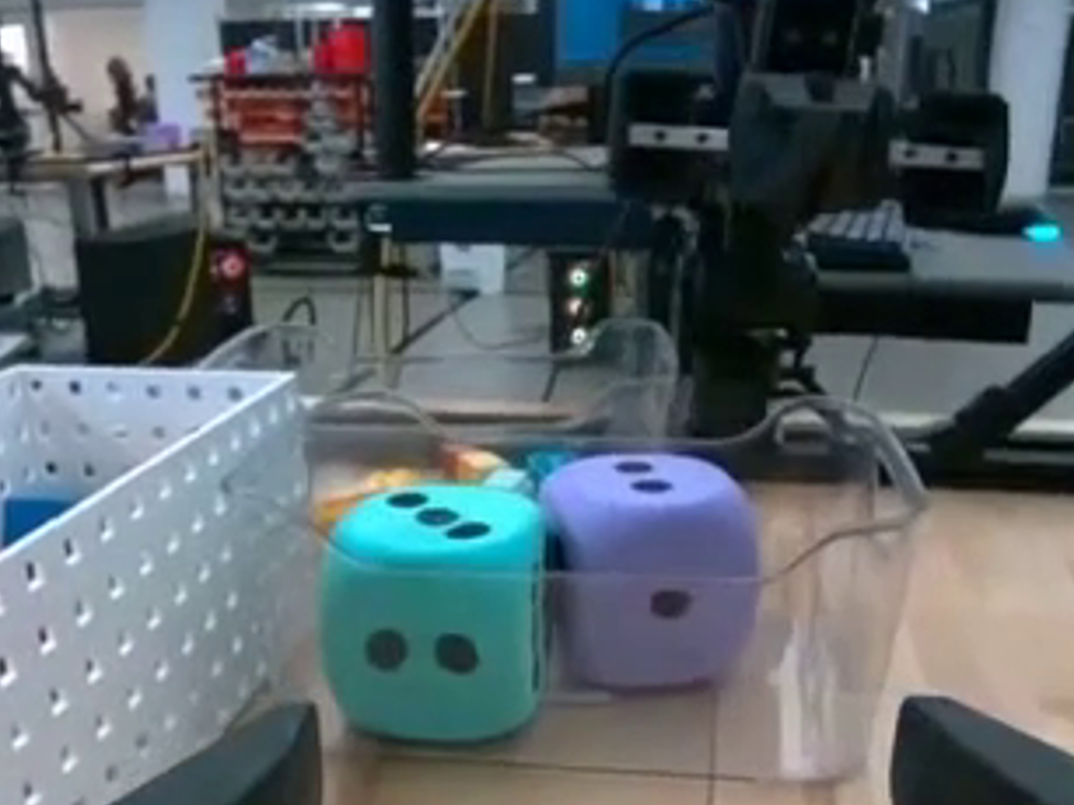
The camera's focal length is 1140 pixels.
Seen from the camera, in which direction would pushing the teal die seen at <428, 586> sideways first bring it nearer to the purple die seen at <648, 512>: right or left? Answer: Right.
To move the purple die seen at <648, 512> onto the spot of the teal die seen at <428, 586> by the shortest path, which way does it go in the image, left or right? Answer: Left.
